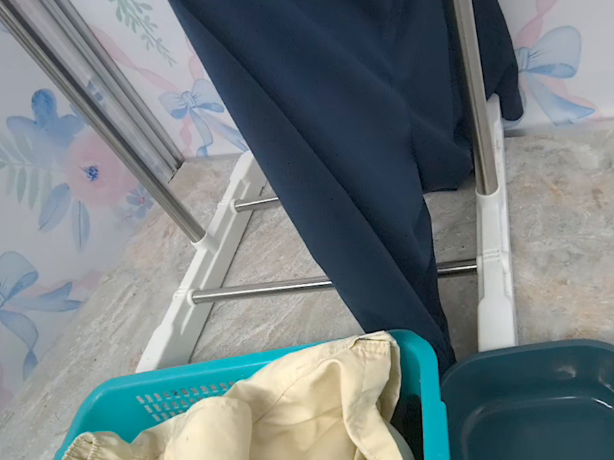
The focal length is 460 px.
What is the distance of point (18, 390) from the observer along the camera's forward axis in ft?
2.318

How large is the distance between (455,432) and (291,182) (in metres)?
0.249

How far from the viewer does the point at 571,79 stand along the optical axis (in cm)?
56.4

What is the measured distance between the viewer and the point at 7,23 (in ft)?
1.601

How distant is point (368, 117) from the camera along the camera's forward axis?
0.296m

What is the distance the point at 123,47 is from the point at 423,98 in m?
0.633

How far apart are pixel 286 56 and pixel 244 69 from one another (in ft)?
0.090

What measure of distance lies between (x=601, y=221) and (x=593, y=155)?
10.3 centimetres

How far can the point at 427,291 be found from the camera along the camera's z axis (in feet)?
1.156

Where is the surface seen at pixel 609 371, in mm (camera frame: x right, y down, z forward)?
(238, 103, 319)

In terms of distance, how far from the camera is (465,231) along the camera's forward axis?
532 millimetres

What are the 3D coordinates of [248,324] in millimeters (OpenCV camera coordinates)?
(-71, 114, 589)

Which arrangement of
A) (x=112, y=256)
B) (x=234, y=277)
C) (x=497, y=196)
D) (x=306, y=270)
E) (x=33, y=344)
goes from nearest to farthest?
1. (x=497, y=196)
2. (x=306, y=270)
3. (x=234, y=277)
4. (x=33, y=344)
5. (x=112, y=256)

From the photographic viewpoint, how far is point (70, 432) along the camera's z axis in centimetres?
44.4

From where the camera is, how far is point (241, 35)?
8.18 inches

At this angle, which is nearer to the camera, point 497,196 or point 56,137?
point 497,196

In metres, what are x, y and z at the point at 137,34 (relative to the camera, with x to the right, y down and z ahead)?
(-0.264, -0.290, 0.835)

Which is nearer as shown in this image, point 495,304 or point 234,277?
point 495,304

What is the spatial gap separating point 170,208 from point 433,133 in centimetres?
35.0

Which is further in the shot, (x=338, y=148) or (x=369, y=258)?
(x=369, y=258)

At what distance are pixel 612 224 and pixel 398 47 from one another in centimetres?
29.5

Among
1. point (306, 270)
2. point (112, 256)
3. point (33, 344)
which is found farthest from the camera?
point (112, 256)

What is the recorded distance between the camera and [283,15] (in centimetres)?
22.6
